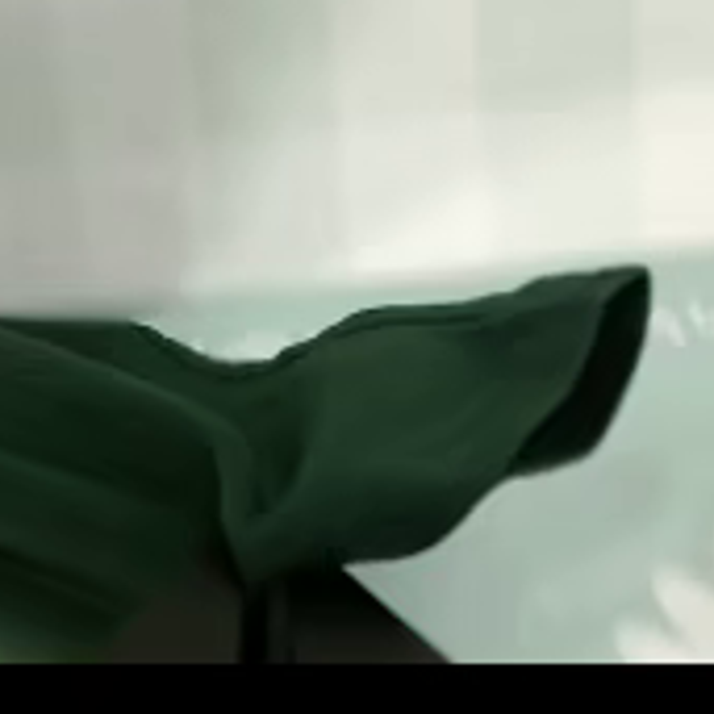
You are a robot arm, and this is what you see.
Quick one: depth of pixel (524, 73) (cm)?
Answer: Roughly 29.0 centimetres from the viewpoint.
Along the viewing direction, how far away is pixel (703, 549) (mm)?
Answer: It's about 323 millimetres away.
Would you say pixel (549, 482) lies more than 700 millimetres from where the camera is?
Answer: Nope.
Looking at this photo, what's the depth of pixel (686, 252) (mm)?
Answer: That's 300 millimetres.
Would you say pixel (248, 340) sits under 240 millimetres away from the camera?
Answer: Nope.
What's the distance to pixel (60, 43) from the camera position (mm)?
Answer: Depth: 294 millimetres.
